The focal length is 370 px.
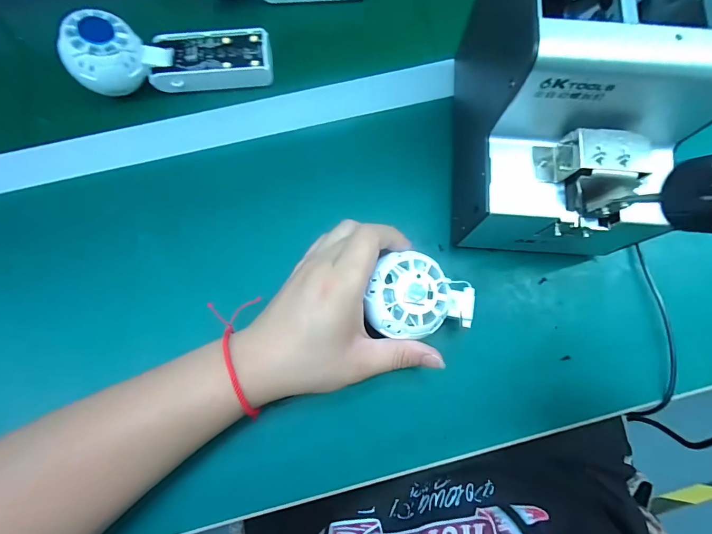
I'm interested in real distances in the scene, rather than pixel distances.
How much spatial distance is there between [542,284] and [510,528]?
187 millimetres

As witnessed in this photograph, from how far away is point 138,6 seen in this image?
118.9 cm

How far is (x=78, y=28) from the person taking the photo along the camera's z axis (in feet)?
0.972

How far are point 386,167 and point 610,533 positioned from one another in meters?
0.414

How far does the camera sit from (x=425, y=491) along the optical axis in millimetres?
329

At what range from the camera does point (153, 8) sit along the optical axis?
48.28 inches

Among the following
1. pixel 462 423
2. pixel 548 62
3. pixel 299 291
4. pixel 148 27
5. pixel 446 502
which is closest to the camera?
pixel 548 62

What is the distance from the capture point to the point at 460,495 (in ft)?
1.016

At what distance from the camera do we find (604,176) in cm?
21.8

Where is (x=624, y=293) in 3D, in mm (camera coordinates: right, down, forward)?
(222, 22, 306)

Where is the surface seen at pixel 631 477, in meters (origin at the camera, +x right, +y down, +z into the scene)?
(0.313, 0.239, 0.418)

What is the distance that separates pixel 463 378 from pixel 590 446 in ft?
0.864

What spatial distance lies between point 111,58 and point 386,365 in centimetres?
33.5

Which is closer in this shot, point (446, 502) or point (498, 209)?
point (498, 209)

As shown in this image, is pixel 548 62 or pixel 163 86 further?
pixel 163 86

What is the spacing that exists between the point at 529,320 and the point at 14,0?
1.244 metres

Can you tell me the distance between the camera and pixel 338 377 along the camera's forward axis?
242 millimetres

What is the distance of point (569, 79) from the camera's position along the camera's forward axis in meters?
0.195

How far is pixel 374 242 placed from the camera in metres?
0.237

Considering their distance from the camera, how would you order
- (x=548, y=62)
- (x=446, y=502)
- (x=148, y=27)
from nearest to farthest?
(x=548, y=62) → (x=446, y=502) → (x=148, y=27)

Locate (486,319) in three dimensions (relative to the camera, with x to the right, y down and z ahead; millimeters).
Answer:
(106, 43, 298)

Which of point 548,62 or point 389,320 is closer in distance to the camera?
point 548,62

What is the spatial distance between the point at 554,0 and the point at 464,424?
0.308 meters
